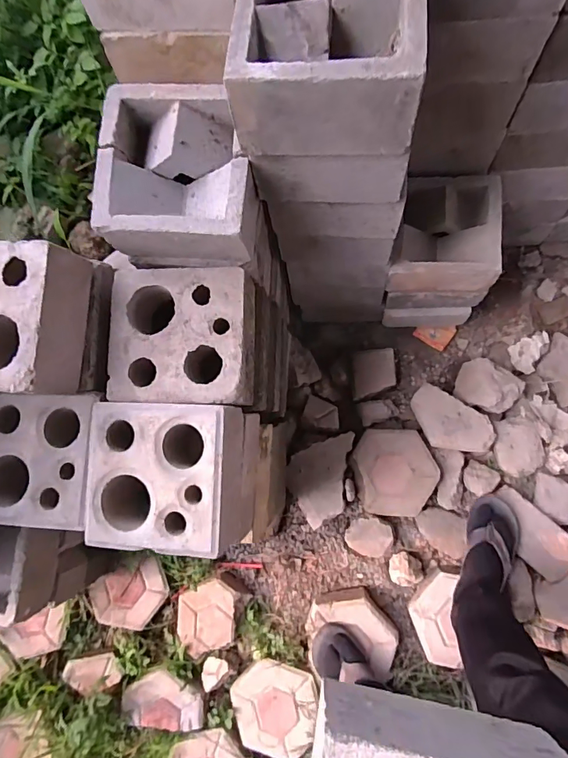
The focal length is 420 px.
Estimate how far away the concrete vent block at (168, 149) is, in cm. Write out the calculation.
Endpoints: (171, 84), (171, 266)
Actual size ≈ 25.9 cm
Apparent size = 266 - 84 = 182 px
Distance from the camera = focal length * actual size / apparent size = 420 * 25.9 / 182 = 59.8 cm
